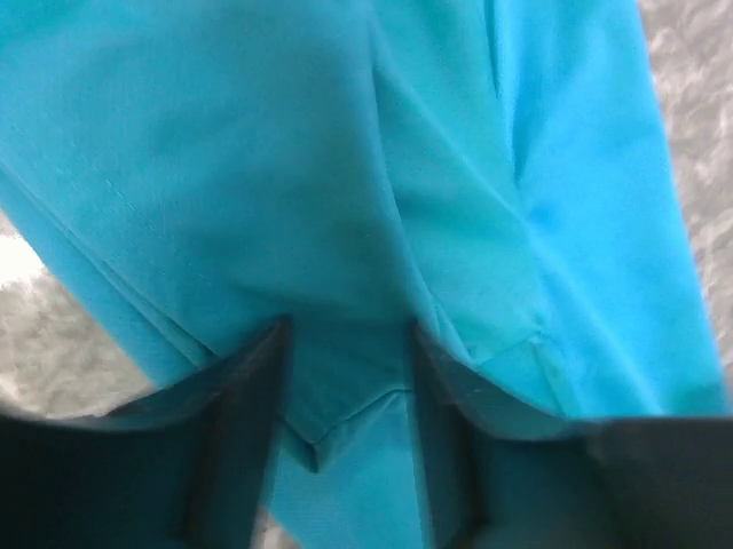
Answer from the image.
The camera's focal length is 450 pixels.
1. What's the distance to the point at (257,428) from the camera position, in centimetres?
Looks like 10.5 cm.
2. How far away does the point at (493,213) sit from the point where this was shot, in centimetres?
Its depth is about 16.5 cm.
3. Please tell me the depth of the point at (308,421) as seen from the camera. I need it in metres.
I'd estimate 0.160 m.
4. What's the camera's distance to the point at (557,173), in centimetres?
Roughly 17.8 cm from the viewpoint.
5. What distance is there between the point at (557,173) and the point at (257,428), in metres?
I get 0.147 m.
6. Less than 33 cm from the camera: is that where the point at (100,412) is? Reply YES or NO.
YES
